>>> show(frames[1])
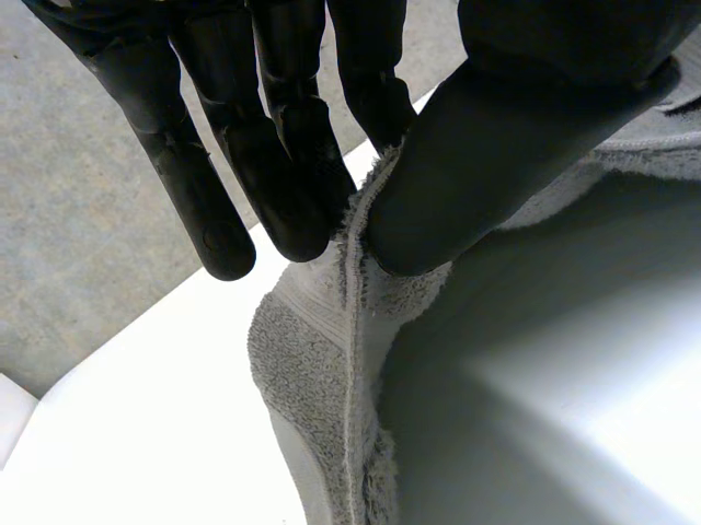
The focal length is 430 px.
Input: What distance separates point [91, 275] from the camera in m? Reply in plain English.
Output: The camera is 0.655 m from point [91, 275].
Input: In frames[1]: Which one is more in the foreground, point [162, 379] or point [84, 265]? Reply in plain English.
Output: I'd say point [162, 379].
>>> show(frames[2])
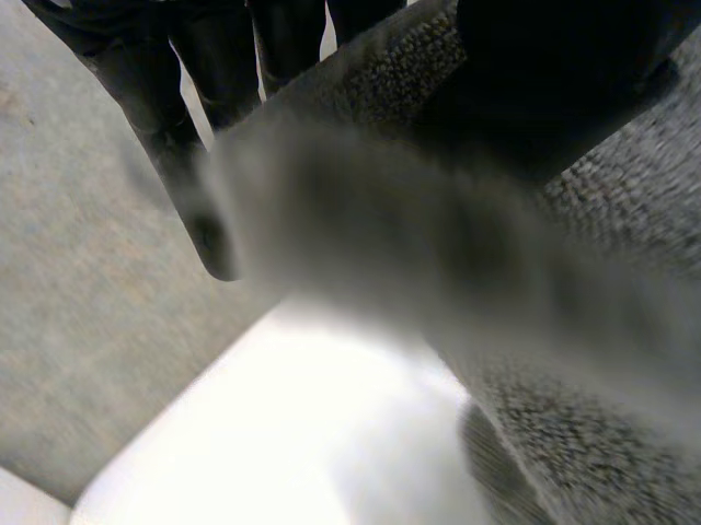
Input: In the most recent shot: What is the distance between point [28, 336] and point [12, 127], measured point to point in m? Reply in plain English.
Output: 0.250 m
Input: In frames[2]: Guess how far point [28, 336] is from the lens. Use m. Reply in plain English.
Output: Somewhere near 0.526 m.
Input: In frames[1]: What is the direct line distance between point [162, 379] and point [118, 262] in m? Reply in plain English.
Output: I'd say 0.256 m.
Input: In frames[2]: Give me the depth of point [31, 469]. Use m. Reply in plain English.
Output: The depth is 0.546 m.
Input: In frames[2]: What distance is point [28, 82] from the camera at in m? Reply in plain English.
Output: It's roughly 0.494 m from the lens.
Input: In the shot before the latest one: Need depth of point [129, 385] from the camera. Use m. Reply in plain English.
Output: Point [129, 385] sits about 0.525 m away.
